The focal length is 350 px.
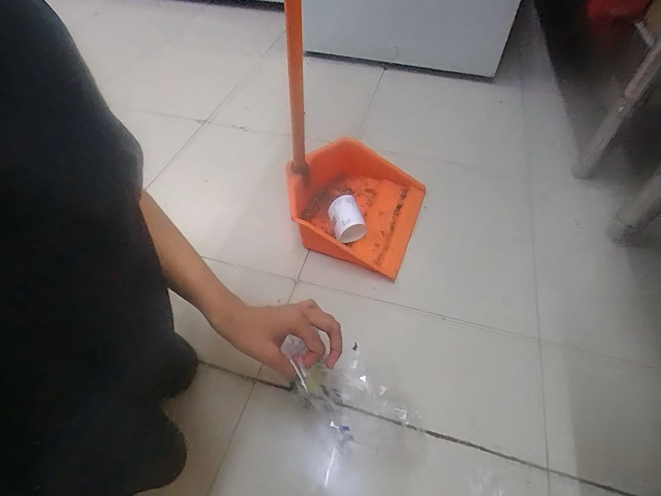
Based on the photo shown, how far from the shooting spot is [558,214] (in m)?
0.71

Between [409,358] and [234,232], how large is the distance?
1.200 ft

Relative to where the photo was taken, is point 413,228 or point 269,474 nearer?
point 269,474

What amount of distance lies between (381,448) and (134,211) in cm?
40.6

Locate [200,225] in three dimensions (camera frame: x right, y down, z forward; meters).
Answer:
(-0.231, -0.040, 0.621)

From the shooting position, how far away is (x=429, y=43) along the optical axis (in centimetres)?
94.3

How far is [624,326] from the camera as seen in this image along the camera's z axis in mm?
665

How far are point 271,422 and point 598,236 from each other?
68.8 centimetres

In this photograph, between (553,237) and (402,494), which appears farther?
(553,237)

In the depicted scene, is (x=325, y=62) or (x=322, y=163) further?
(x=325, y=62)

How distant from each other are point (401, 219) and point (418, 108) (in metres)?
0.59

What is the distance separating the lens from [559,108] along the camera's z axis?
3.157ft

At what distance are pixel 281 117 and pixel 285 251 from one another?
227 mm

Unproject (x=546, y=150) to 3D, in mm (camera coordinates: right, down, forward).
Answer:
(642, -289, 1036)

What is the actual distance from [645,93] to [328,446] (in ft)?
2.69

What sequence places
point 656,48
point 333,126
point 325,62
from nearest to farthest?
point 656,48
point 325,62
point 333,126

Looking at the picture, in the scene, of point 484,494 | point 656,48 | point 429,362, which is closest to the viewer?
point 484,494

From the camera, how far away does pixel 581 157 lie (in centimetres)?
74.9

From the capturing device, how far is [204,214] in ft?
2.04

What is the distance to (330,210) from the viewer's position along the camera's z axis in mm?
653

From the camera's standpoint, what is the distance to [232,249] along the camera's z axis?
62.7cm

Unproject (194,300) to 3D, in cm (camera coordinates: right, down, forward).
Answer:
(-15.4, 6.0, 39.6)

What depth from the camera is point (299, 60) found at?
1.603ft
